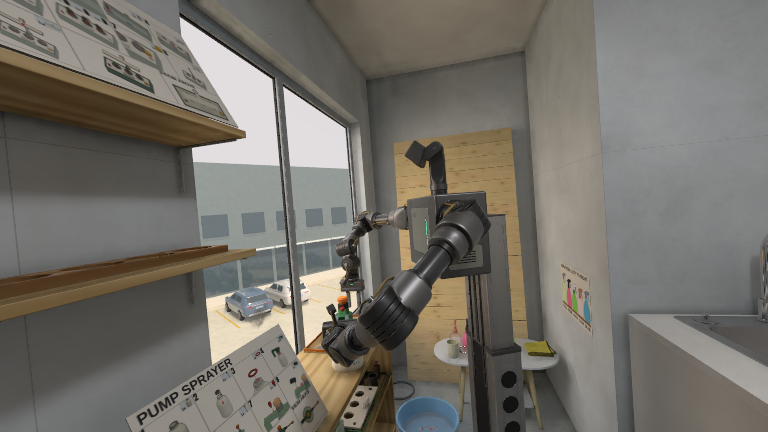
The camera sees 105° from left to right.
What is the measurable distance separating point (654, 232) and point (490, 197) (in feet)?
3.817

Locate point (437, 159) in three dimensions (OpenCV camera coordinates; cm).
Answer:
(19.6, -20.7, 108.3)

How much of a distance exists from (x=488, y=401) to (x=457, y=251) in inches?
28.85

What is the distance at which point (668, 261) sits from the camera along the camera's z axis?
3.982 feet

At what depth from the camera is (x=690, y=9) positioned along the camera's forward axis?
1.162 m

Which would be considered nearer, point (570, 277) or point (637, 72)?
point (637, 72)

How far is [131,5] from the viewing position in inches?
25.50

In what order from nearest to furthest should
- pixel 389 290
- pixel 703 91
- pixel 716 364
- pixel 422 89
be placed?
pixel 389 290, pixel 716 364, pixel 703 91, pixel 422 89

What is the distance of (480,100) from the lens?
2437mm

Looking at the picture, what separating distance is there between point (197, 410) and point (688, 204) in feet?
5.806

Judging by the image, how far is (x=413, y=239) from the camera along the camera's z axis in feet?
3.933

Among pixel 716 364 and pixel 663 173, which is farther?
pixel 663 173

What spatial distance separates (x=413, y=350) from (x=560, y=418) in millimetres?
1062

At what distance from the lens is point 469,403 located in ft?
6.372

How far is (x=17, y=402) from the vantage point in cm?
47.8

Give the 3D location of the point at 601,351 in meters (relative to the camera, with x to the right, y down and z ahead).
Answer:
(1.022, 0.637, 1.388)

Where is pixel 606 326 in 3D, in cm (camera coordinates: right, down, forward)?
(99.5, 49.4, 132.2)

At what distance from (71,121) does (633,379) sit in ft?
6.482

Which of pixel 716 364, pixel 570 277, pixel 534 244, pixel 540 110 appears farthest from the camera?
pixel 534 244

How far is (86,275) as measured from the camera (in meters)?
0.453

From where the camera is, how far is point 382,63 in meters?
2.374

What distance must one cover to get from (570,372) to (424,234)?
1565 millimetres

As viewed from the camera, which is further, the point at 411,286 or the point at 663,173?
the point at 663,173
